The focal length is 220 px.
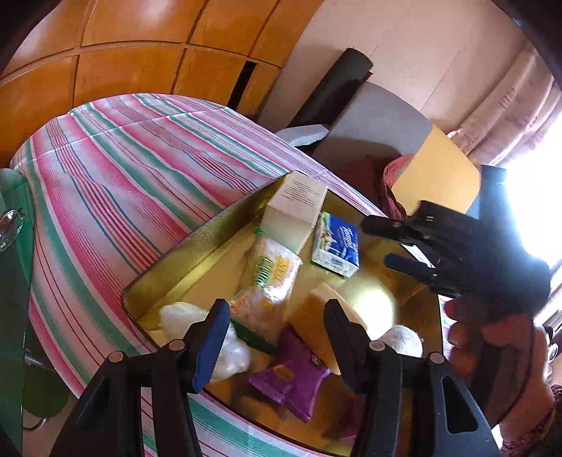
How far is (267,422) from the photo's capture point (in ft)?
0.408

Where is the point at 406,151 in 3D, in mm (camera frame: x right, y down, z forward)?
(578, -416, 768)

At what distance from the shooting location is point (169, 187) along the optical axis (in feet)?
0.786

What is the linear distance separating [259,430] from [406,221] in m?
0.186

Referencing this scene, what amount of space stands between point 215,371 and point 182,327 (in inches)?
1.43

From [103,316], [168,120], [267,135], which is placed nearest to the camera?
[103,316]

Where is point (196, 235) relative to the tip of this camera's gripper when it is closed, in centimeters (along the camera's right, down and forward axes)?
(-5.9, -4.2, 2.2)

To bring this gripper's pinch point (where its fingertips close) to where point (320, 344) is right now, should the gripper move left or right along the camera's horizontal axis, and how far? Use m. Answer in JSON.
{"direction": "right", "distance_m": 0.033}

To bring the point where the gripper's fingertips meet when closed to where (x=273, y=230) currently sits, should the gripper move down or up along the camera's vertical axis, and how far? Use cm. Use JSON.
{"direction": "up", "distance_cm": 5.0}

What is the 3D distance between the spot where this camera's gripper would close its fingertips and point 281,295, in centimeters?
4.5

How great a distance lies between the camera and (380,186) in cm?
66.4

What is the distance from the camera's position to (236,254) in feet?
0.716

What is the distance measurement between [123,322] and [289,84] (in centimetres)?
139.8

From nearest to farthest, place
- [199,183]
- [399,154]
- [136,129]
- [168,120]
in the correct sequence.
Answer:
[199,183] < [136,129] < [168,120] < [399,154]

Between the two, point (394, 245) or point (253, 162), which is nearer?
point (394, 245)

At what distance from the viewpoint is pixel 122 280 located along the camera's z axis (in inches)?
5.86

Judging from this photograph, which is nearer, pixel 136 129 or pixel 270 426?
pixel 270 426

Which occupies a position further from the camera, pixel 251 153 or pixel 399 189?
pixel 399 189

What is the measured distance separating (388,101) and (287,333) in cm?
105.3

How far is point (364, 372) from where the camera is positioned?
65 mm

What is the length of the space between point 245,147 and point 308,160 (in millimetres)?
153

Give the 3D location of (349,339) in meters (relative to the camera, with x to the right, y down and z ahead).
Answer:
(0.031, 0.039, 0.080)

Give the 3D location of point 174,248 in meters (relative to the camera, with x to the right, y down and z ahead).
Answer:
(-0.068, 0.002, 0.132)

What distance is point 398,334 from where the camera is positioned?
0.177 m

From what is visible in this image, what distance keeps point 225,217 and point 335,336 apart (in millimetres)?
135

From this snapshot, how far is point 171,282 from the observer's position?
157 mm

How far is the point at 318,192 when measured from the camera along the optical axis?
0.251 meters
